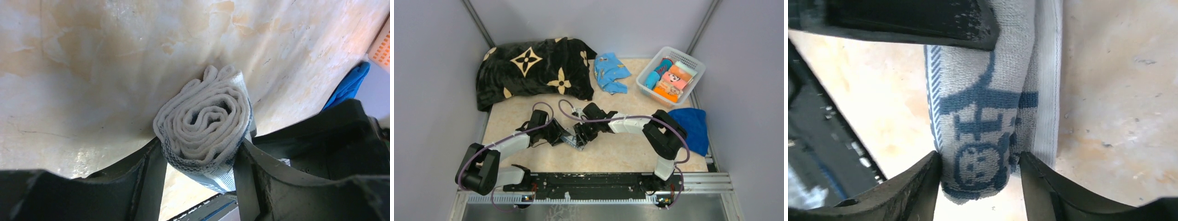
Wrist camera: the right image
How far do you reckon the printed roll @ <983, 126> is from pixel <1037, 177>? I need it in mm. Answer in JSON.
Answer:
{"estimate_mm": 39}
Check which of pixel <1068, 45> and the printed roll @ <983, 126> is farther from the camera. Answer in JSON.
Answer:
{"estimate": "pixel <1068, 45>"}
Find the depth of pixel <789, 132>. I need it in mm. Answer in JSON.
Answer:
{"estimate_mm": 271}
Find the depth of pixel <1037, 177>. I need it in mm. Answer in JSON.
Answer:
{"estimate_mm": 102}
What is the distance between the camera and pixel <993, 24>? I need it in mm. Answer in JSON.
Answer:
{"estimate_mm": 120}
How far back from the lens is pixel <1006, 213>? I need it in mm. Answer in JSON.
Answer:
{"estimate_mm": 193}
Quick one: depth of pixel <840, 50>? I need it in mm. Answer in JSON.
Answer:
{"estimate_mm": 221}
